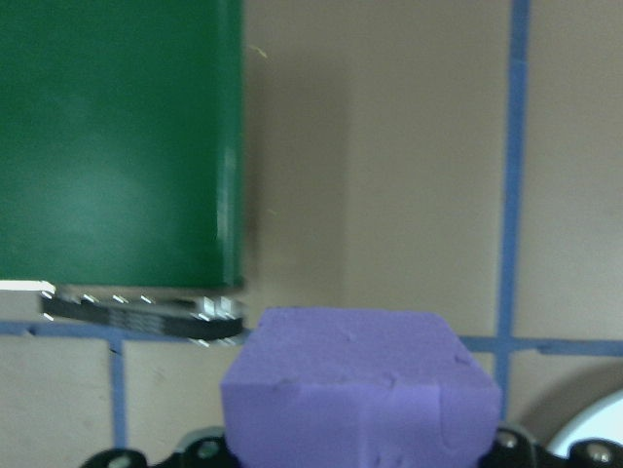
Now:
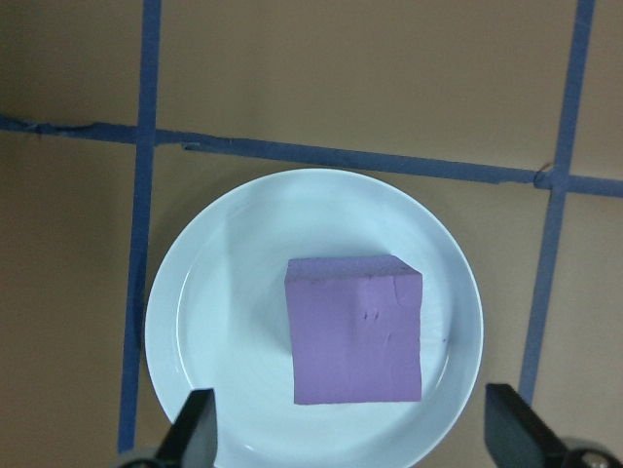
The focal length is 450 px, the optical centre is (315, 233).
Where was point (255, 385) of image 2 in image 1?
out of view
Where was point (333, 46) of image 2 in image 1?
out of view
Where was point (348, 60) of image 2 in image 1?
out of view
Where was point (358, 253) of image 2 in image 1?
out of view
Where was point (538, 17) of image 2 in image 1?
out of view
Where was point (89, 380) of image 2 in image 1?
out of view
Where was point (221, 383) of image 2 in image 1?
out of view
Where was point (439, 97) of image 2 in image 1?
out of view
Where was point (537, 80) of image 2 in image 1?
out of view
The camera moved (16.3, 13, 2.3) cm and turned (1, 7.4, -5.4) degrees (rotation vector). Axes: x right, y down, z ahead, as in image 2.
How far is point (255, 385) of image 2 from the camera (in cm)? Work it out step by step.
Match in image 1: out of view, so can't triangulate
Depth ~ 27.1 cm
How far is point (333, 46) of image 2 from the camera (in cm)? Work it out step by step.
Match in image 1: out of view, so can't triangulate
Depth ~ 25.3 cm
